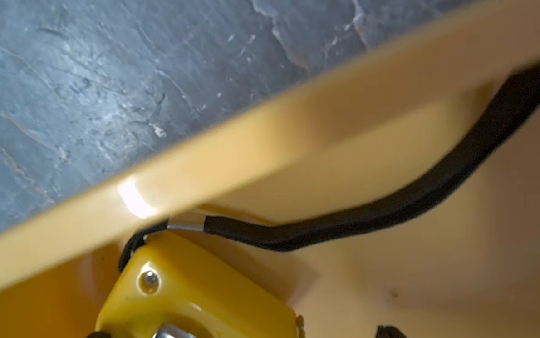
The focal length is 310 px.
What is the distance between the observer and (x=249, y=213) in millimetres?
99

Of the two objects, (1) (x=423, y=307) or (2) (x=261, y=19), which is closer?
(2) (x=261, y=19)

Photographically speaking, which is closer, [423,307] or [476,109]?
[476,109]

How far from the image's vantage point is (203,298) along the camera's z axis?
8.4 cm

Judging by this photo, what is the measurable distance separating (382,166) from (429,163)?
1.3cm

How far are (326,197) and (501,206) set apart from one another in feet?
0.173

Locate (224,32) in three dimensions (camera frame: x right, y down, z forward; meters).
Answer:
(-0.013, -0.036, 0.086)

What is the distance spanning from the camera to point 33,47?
0.281ft

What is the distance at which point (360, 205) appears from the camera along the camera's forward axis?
0.099m

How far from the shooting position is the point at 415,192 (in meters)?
0.097

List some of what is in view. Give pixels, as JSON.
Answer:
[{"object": "tape measure", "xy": [213, 295]}]

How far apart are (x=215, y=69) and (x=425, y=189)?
0.232ft

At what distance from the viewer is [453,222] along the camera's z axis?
10.2 centimetres

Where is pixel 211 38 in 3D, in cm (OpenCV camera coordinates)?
(-1.7, -3.4, 8.6)

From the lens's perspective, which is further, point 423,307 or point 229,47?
point 423,307

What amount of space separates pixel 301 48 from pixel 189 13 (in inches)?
1.28

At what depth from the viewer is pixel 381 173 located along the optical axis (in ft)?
0.315

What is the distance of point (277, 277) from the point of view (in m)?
0.108
